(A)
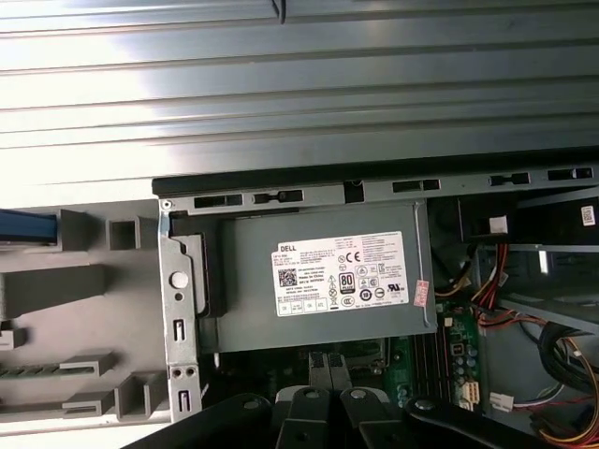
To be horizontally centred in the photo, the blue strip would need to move right.
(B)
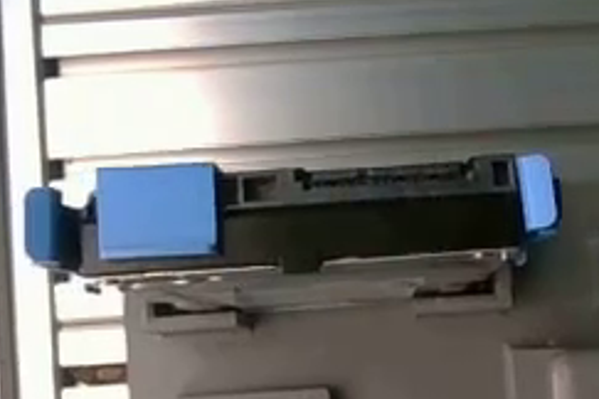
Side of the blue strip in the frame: left.
